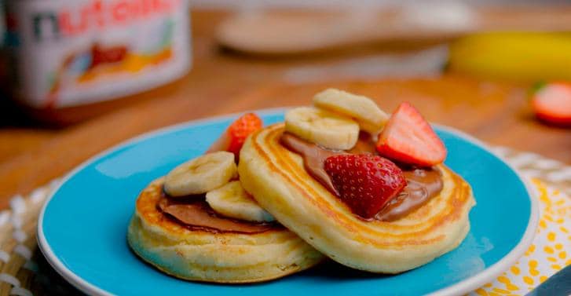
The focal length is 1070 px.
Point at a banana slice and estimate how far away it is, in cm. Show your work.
Pixel: (322, 127)
Edge pixels: (285, 117), (357, 137)
Apparent span = √((357 - 285)² + (137 - 117)²) = 75 px
Actual span ≈ 3.3 cm
Distance from the camera = focal length × actual span / apparent span = 1070 × 3.3 / 75 = 47.1 cm
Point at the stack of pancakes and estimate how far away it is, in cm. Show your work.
Pixel: (295, 224)
Edge pixels: (128, 232), (467, 220)
Apparent span = √((467 - 128)² + (232 - 220)²) = 339 px
Actual span ≈ 13.7 cm
Distance from the camera = focal length × actual span / apparent span = 1070 × 13.7 / 339 = 43.2 cm
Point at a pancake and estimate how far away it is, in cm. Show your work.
Pixel: (339, 221)
Edge pixels: (240, 176), (457, 244)
Apparent span = √((457 - 240)² + (244 - 176)²) = 227 px
Actual span ≈ 9.2 cm
Distance from the camera = focal length × actual span / apparent span = 1070 × 9.2 / 227 = 43.4 cm
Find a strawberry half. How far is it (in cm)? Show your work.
Pixel: (364, 181)
Edge pixels: (324, 167), (397, 193)
Apparent span = √((397 - 324)² + (193 - 167)²) = 77 px
Actual span ≈ 3.1 cm
Distance from the camera = focal length × actual span / apparent span = 1070 × 3.1 / 77 = 43.1 cm
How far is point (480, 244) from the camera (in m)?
0.448
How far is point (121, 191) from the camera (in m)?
0.513
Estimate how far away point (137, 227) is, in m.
0.460
